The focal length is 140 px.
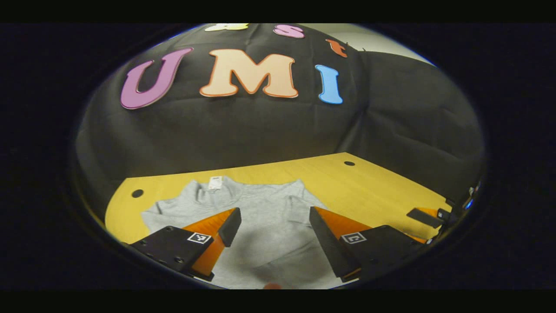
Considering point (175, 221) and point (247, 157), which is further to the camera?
point (247, 157)

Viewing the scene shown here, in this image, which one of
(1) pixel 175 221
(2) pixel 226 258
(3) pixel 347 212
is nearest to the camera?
(2) pixel 226 258

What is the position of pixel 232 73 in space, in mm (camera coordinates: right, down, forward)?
(-168, -367, 397)

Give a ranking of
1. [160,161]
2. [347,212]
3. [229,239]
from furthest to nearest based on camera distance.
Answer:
1. [160,161]
2. [347,212]
3. [229,239]

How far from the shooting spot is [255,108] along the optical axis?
1.569 ft

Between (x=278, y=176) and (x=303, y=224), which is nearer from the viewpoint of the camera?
(x=303, y=224)

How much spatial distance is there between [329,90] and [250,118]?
0.426 metres

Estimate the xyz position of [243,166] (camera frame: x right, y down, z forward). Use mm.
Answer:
(-146, 27, 570)

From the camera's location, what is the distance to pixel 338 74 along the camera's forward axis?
55.2cm

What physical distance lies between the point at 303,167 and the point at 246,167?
24.9 centimetres

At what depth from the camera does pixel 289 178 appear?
19.97 inches

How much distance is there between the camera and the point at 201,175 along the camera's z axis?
0.482 meters

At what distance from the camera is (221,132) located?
1.572 feet

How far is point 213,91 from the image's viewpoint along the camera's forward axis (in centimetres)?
40.7

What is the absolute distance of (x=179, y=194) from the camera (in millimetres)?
318

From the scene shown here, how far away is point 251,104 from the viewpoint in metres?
0.469

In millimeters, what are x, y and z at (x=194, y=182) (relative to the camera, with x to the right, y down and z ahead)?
(-263, 77, 374)

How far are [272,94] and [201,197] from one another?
474 mm

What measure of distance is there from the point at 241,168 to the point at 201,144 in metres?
0.199

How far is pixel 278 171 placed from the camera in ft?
1.830

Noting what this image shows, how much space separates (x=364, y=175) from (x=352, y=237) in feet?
1.951

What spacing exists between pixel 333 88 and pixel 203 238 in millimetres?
763

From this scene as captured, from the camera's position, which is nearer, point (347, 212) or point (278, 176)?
point (347, 212)
